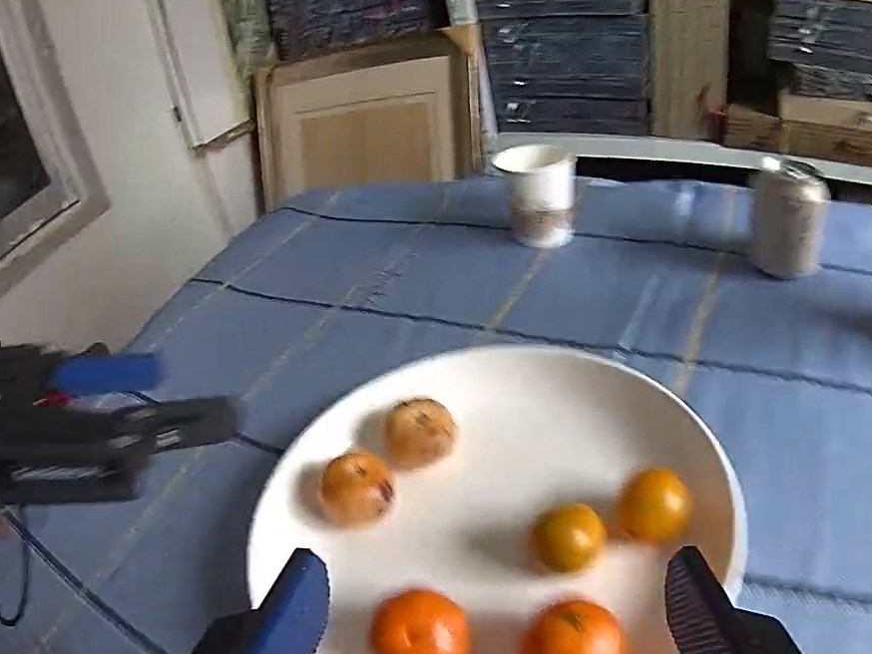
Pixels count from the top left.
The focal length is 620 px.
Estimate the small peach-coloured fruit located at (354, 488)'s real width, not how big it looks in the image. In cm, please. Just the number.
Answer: 4.1
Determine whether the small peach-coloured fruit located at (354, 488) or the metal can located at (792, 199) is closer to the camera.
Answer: small peach-coloured fruit
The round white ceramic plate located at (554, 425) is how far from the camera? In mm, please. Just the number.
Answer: 377
